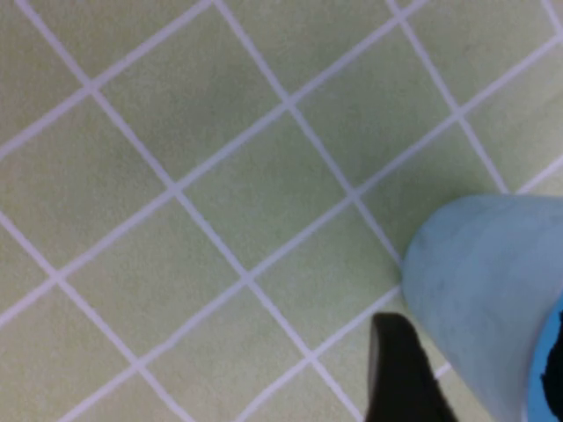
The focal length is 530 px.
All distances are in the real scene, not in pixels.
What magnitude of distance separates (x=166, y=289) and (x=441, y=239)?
0.101m

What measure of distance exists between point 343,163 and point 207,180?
0.176ft

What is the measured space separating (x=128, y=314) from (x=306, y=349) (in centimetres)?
7.0

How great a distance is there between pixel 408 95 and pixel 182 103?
8.8 cm

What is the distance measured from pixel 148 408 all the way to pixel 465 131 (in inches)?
6.53

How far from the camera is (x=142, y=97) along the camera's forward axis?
0.627 ft

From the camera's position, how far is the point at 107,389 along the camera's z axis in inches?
7.84

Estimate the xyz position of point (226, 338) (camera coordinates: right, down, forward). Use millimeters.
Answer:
(-22, 48, 207)

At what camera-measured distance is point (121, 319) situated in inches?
7.78

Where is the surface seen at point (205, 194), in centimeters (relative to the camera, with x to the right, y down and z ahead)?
(-2.9, -0.8, 19.9)

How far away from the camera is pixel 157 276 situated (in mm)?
199

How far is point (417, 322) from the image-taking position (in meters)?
0.222

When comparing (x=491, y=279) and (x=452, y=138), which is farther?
(x=452, y=138)

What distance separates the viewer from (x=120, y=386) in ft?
0.656

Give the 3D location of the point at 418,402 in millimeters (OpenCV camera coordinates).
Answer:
(20, 27, 79)

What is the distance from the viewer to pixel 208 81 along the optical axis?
19.6 centimetres

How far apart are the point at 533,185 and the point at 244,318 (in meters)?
0.134

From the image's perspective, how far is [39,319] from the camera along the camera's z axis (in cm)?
19.1

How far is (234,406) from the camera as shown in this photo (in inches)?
8.29

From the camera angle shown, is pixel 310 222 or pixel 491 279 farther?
pixel 310 222
